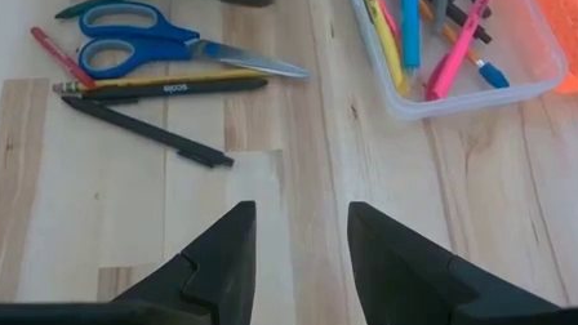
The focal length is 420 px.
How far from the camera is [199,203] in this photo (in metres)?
0.298

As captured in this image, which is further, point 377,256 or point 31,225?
point 31,225

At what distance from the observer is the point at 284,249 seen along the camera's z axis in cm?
29.1

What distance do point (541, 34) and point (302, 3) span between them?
0.615ft

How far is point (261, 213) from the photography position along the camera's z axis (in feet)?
0.979

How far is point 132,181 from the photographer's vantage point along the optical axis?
300 mm

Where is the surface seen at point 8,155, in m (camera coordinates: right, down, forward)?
(-0.210, -0.005, 0.300)

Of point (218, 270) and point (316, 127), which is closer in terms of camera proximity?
point (218, 270)

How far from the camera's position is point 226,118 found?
321 millimetres

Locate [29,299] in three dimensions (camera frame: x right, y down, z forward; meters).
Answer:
(-0.171, 0.091, 0.268)

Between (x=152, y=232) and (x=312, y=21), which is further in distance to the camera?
(x=312, y=21)

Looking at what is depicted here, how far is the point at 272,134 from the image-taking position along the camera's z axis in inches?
12.57

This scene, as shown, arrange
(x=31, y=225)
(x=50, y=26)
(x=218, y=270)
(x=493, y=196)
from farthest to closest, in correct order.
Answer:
(x=50, y=26) → (x=493, y=196) → (x=31, y=225) → (x=218, y=270)

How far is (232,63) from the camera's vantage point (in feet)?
1.095

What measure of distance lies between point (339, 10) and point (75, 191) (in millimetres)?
259

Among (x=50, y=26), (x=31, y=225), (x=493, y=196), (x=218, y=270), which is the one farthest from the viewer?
(x=50, y=26)

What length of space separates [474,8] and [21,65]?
370mm

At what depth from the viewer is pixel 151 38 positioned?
334mm

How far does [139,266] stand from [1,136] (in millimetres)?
150

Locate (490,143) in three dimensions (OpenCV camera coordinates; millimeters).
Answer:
(154, -15, 329)

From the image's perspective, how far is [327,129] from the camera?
32.4 centimetres

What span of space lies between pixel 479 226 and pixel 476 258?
0.023 metres

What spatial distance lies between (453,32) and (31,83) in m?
0.345
